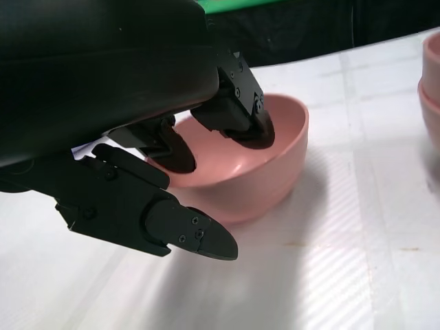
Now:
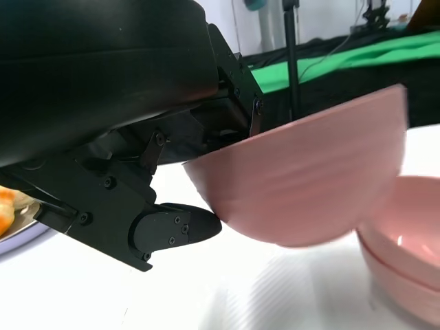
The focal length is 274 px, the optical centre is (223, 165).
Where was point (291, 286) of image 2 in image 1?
[330, 173]
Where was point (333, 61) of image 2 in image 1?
out of view
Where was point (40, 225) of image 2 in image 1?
hidden
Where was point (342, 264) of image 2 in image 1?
[398, 151]
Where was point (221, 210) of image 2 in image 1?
moved
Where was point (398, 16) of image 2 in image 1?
out of view
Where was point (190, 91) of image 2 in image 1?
on the gripper
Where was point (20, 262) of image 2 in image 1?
hidden
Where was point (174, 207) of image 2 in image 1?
on the gripper
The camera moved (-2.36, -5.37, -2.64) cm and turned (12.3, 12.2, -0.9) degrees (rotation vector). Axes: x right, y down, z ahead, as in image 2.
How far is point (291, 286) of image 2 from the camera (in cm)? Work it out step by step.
Same point in image 1: (330, 173)
Lens distortion: small
Corrected for the turn = (330, 173) rotated by (-12.3, -12.2, 0.9) degrees = (268, 232)
Parallax in y = 232 - 286 = -54 px
Pixels from centre = 232 - 165 = 67 px
Depth = (focal length · move down - pixels from centre · move ahead) / parallax = (274 · (-5.37) - 67 · (-2.64)) / (-54) = (-1471.38 - (-176.88)) / (-54) = -1294.5 / (-54) = 24.0 cm
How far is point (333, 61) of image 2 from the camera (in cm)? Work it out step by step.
Same point in image 1: out of view, so can't triangulate
Depth ≈ 75.2 cm
